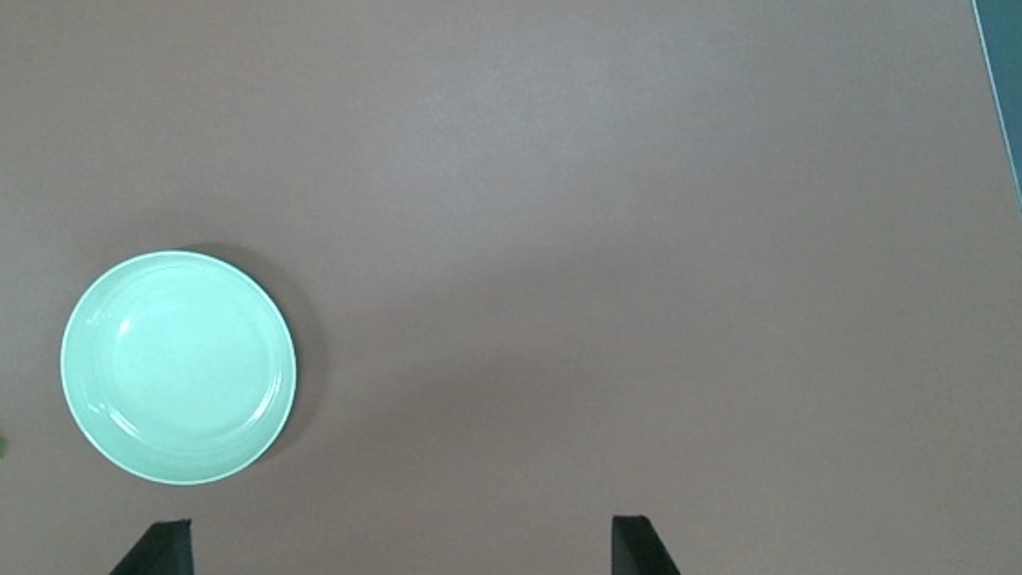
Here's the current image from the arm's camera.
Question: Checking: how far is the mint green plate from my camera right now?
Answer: It's 609 mm away.

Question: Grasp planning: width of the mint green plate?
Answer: Somewhere near 195 mm.

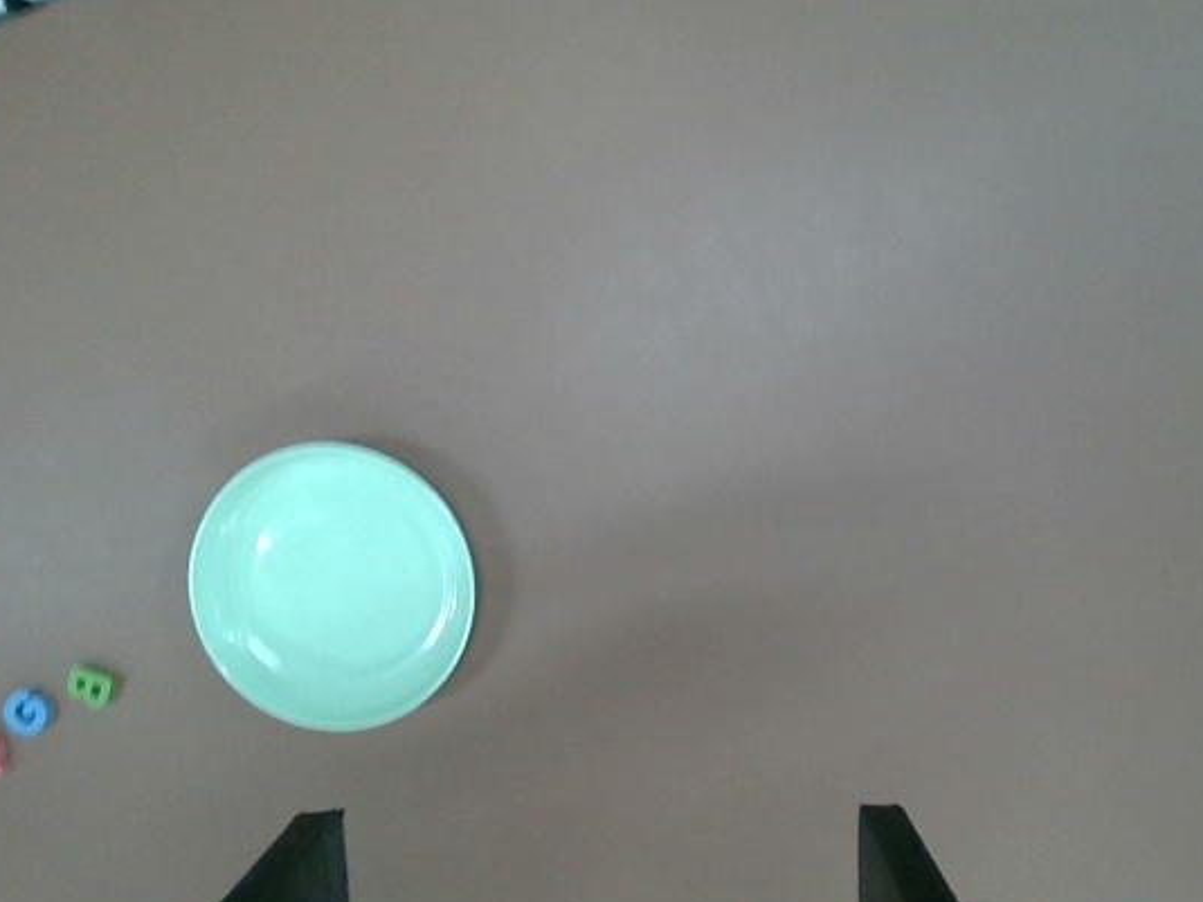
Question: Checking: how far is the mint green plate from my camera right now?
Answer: It's 614 mm away.

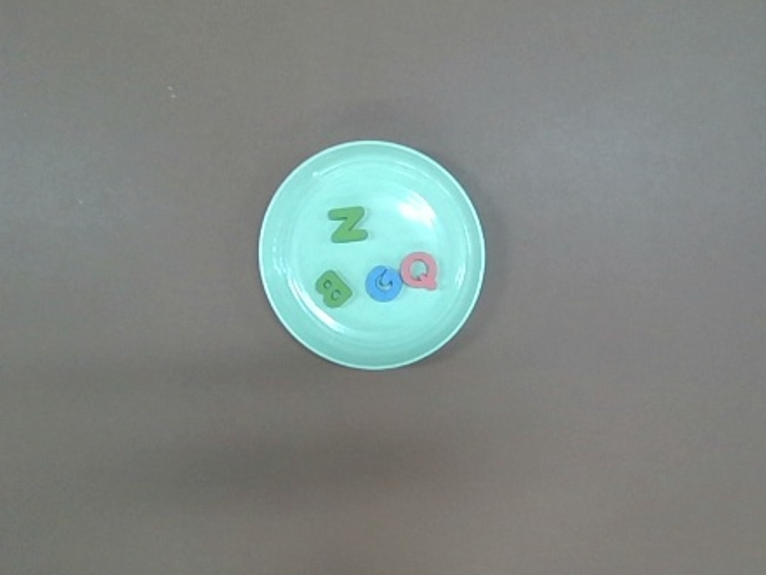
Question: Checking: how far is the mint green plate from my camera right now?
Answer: It's 608 mm away.

